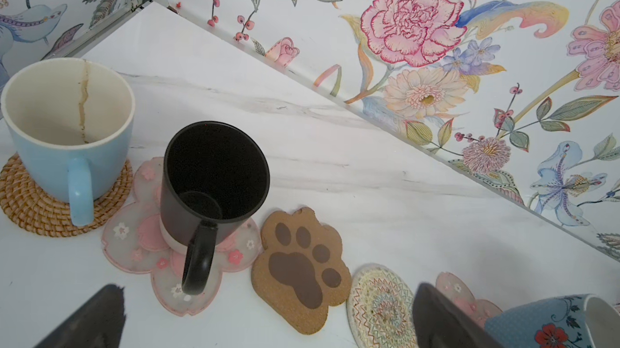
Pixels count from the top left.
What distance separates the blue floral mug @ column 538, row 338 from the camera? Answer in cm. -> Approximately 27.6 cm
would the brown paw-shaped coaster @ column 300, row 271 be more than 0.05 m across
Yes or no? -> Yes
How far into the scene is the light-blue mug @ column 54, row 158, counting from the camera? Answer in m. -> Approximately 0.202 m
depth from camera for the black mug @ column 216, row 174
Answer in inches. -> Approximately 12.0 in
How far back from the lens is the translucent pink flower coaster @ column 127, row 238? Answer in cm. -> Approximately 28.1 cm
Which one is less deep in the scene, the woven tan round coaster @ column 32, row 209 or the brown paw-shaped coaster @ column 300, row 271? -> The woven tan round coaster
